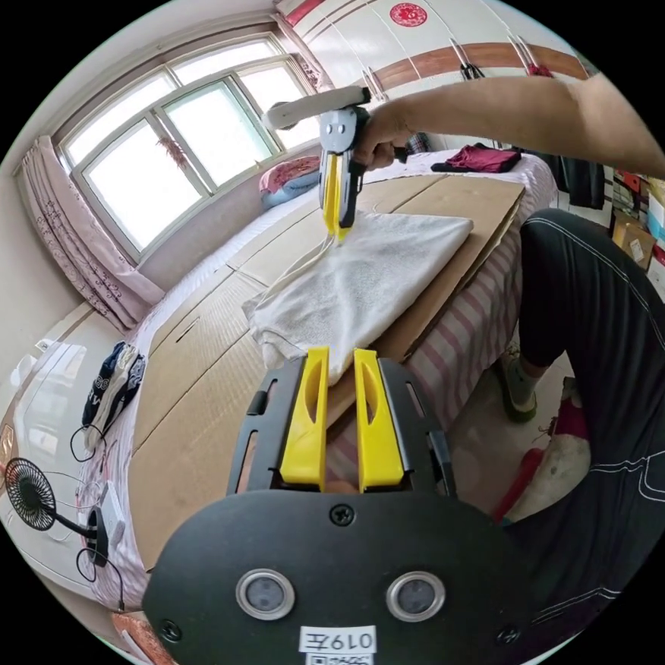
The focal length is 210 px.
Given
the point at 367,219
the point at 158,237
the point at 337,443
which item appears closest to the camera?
the point at 337,443

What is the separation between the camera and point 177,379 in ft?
1.570

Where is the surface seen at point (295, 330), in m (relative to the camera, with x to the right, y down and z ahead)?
(-0.058, -0.003, 0.336)

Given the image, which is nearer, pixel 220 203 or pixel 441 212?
pixel 441 212

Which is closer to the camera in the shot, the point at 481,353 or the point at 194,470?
the point at 194,470

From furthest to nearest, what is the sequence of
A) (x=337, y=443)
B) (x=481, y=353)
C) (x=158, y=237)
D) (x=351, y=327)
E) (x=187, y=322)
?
(x=158, y=237) → (x=187, y=322) → (x=481, y=353) → (x=351, y=327) → (x=337, y=443)

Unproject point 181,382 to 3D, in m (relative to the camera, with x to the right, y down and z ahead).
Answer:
(-0.384, 0.119, 0.455)

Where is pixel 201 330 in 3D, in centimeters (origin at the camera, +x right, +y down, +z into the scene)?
(-42.0, -1.2, 61.5)

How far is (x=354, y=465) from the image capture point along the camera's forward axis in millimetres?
239

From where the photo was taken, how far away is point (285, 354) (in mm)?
301

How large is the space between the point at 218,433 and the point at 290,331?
20.4 cm

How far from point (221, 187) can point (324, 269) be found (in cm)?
274.1

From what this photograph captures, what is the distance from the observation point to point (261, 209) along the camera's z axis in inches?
90.22

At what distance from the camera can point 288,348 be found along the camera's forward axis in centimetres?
30.9

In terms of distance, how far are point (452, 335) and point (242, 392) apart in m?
0.351

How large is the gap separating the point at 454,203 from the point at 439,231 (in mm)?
215

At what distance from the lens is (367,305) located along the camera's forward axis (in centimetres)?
31.5

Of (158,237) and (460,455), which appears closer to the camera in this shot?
(460,455)

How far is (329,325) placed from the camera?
1.051 feet

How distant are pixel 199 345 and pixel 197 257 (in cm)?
215.6

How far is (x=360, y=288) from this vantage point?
35.0cm

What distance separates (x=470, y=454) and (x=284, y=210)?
1992mm

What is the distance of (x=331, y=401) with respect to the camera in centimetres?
24.9
